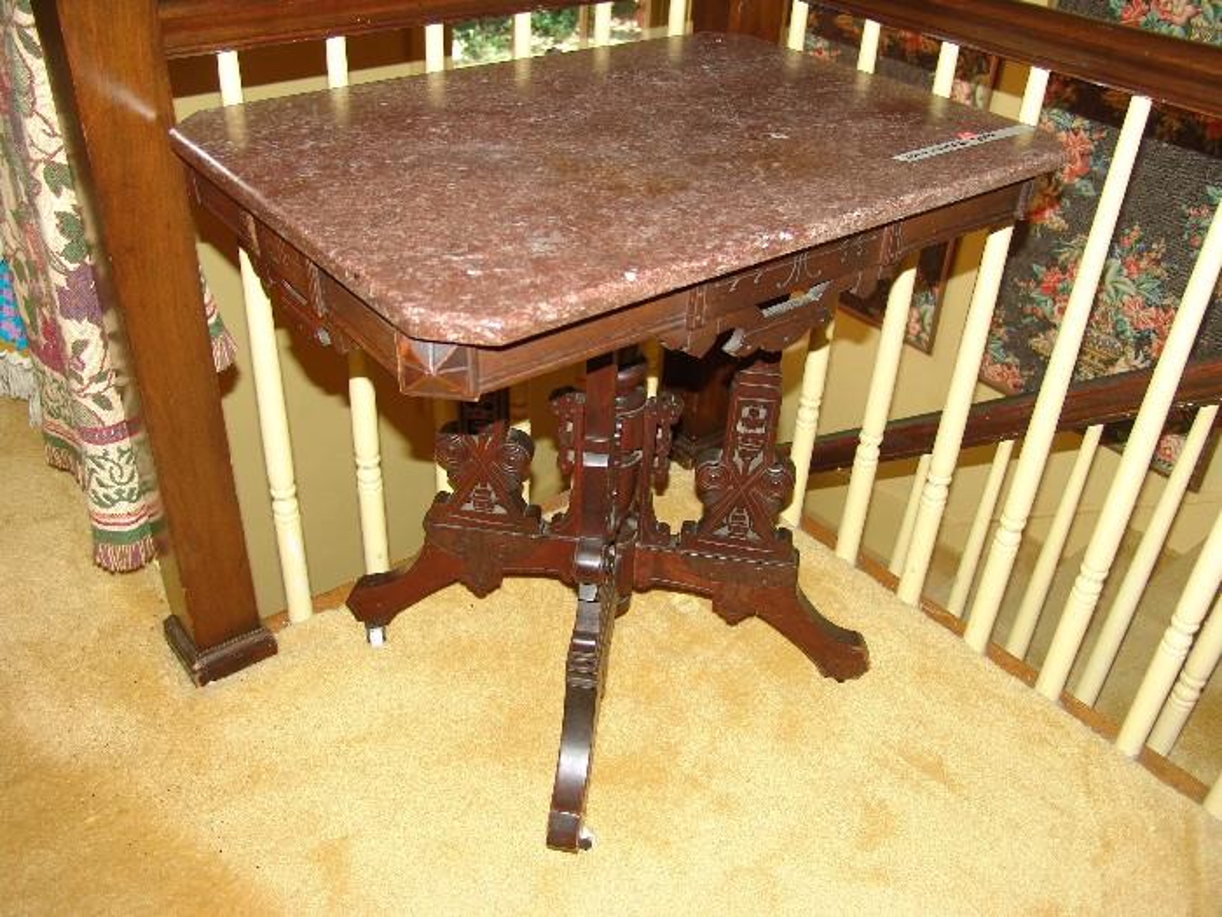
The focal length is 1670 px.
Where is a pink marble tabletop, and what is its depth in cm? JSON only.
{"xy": [590, 173], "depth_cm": 159.4}
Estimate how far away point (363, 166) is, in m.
1.58
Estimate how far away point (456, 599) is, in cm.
205.5
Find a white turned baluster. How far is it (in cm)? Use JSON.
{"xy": [269, 402], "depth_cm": 185.3}
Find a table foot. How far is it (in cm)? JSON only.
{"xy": [580, 717], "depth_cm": 178.2}
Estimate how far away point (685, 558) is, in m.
1.94
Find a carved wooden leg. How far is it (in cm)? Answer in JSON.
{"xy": [753, 533], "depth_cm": 193.5}
